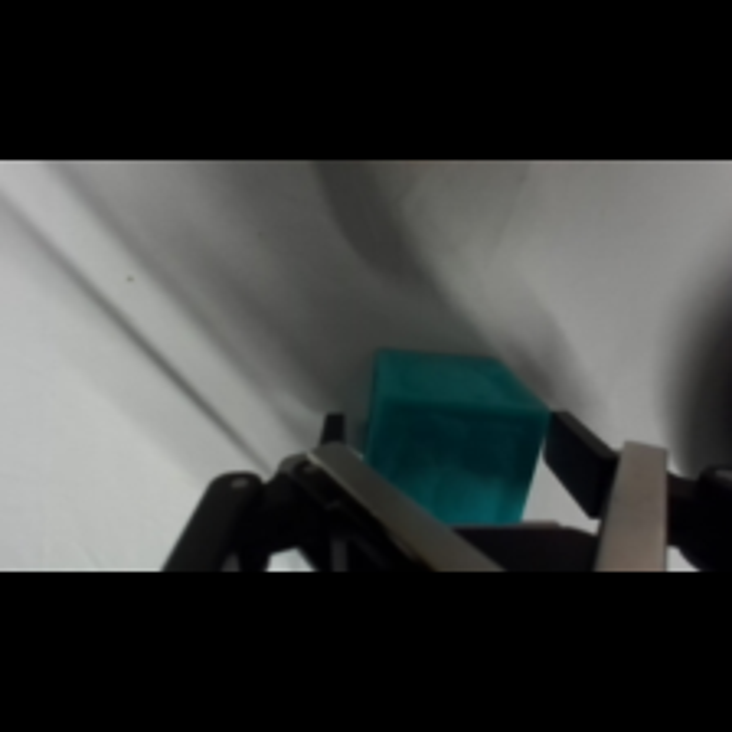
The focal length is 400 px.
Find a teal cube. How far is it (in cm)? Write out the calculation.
Position in the image: (462, 439)
Edges: (371, 431), (540, 449)
Apparent span = √((540 − 371)² + (449 − 431)²) = 170 px
Real span ≈ 5.6 cm
Distance from the camera = focal length × real span ÷ apparent span = 400 × 5.6 ÷ 170 = 13.2 cm
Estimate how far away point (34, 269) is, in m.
0.158
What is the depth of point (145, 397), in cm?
17.5
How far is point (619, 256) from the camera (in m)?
0.156
